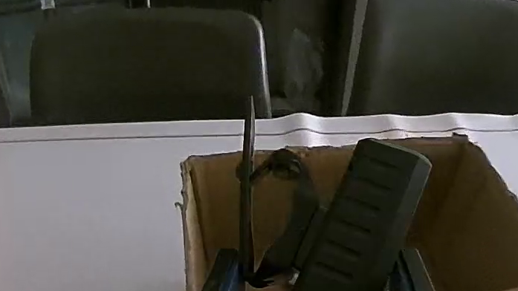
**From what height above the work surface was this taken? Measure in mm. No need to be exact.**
380

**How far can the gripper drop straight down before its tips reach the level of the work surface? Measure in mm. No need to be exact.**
269

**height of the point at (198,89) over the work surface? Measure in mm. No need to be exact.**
21

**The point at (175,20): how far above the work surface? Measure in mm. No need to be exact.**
110

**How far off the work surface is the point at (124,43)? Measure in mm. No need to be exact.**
82

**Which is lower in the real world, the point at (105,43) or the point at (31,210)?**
point at (31,210)

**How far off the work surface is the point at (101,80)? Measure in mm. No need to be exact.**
35

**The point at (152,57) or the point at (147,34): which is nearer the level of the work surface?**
point at (152,57)

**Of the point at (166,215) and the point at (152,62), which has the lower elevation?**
point at (166,215)

